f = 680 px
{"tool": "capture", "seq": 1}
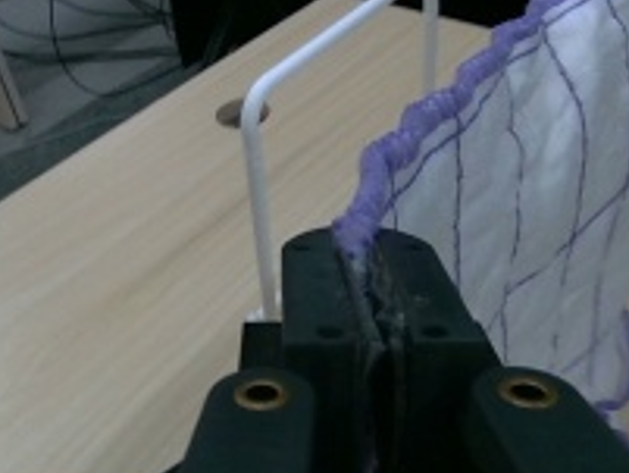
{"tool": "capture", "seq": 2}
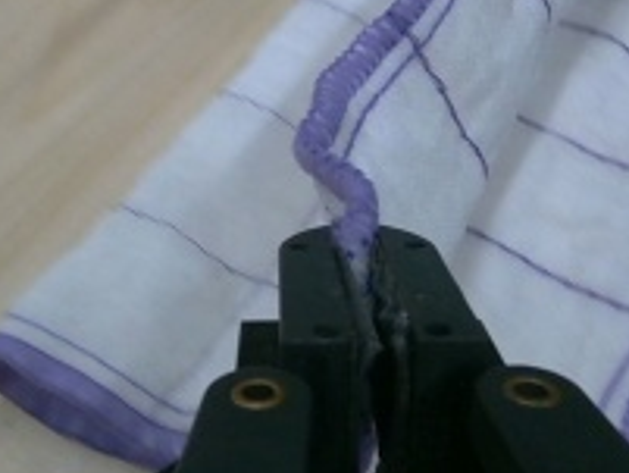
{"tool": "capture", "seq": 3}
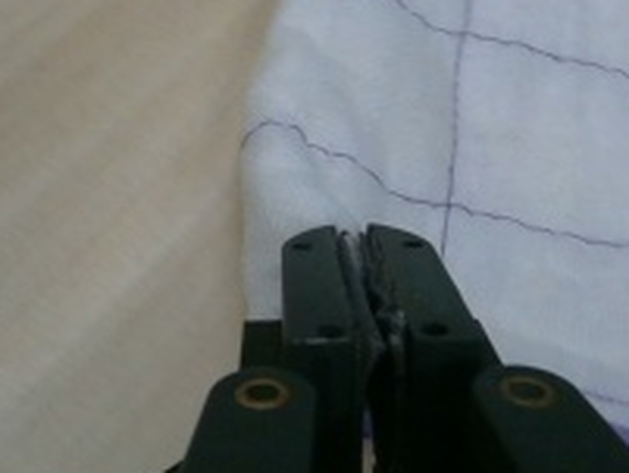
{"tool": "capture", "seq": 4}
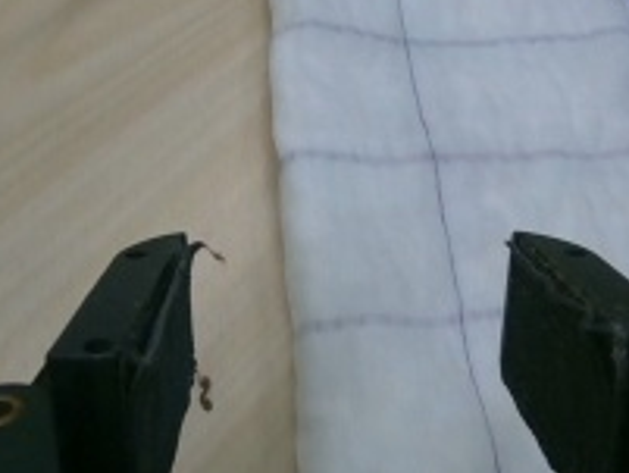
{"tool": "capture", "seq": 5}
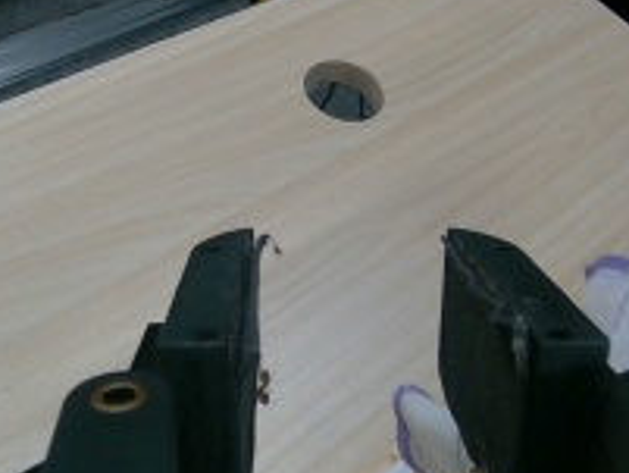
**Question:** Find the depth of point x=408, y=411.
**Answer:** Around 18.8 cm.

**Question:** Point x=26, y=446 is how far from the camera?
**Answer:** Around 25.9 cm.

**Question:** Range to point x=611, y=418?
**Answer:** Around 7.0 cm.

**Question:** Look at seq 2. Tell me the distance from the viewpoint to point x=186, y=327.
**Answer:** Around 16.1 cm.

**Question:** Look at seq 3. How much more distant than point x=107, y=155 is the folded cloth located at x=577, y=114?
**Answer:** Around 2.5 cm.

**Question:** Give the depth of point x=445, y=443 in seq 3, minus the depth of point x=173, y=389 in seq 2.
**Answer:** -7.2 cm.

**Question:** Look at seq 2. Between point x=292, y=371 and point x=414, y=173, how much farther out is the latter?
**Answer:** Around 9.7 cm.

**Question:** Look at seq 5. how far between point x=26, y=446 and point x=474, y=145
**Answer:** Around 28.7 cm.

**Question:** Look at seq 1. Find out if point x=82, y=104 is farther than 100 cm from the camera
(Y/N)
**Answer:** Y.

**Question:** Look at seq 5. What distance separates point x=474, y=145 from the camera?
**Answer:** Around 40.7 cm.

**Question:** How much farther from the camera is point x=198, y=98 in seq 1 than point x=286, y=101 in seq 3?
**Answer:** 49.2 cm.

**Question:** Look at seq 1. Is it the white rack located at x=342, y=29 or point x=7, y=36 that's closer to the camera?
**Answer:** The white rack located at x=342, y=29.

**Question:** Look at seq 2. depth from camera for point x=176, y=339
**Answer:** Around 15.9 cm.

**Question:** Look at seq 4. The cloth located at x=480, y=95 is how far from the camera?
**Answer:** Around 21.3 cm.

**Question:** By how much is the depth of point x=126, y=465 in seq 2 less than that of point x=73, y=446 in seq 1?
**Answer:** 23.2 cm.

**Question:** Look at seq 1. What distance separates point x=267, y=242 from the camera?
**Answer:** Around 32.2 cm.

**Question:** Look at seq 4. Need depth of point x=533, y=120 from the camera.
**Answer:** Around 21.3 cm.

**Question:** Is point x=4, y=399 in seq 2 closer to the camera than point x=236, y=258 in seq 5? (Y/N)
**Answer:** N.

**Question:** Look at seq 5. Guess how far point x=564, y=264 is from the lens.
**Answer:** Around 37.3 cm.

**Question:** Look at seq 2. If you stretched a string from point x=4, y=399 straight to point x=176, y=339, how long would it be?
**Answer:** Around 4.0 cm.

